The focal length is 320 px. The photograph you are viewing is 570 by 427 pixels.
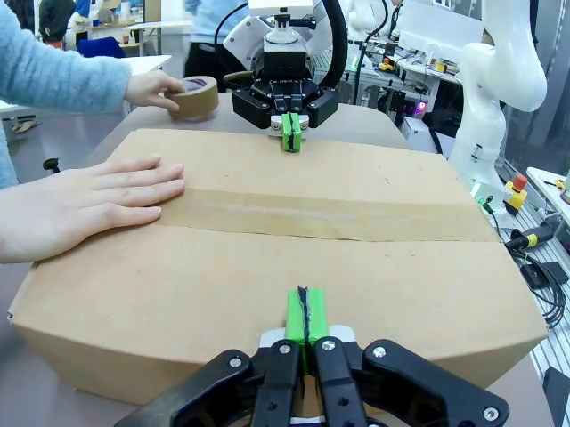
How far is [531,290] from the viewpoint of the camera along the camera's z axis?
1.707 ft

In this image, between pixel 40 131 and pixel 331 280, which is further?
pixel 40 131

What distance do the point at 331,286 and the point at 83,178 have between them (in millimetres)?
190

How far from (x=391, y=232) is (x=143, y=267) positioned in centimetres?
17.1

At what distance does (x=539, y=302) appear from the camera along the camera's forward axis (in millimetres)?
495

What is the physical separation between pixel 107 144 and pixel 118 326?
1.533 feet

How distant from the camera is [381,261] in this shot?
0.206 metres

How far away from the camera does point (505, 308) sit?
165mm

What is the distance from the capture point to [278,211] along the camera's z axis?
23.9cm

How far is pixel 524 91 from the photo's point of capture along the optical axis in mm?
461

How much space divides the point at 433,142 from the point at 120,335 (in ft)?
6.595

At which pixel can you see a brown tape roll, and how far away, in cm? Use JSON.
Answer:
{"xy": [194, 97], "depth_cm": 56.1}

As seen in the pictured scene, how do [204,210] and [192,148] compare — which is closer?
[204,210]

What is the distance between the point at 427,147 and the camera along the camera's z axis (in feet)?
5.930

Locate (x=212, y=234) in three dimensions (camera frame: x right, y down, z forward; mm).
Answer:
(-48, 11, 213)

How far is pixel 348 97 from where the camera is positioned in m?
2.240

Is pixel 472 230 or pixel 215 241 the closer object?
pixel 215 241

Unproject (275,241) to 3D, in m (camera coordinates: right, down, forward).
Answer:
(-0.005, 0.016, 0.212)
